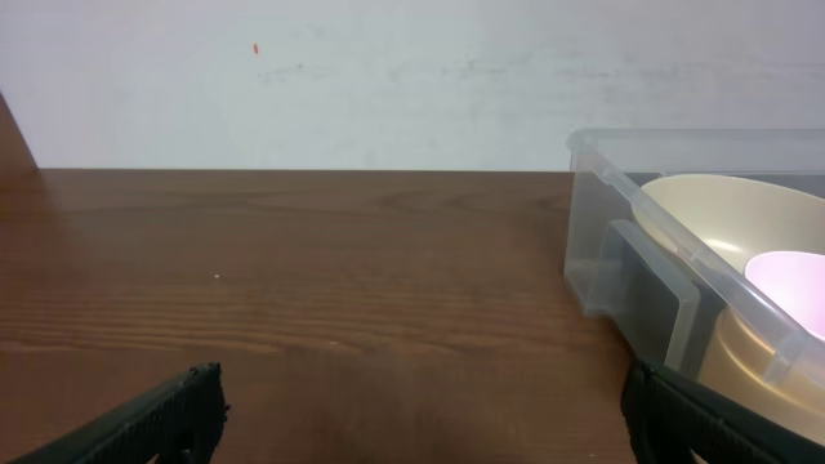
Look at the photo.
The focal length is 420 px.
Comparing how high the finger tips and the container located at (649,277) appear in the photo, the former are lower.
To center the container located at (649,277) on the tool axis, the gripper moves 15.2 cm to the right and 7.4 cm down.
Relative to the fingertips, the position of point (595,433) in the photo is lower.
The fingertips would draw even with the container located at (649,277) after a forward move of 16.0 cm.
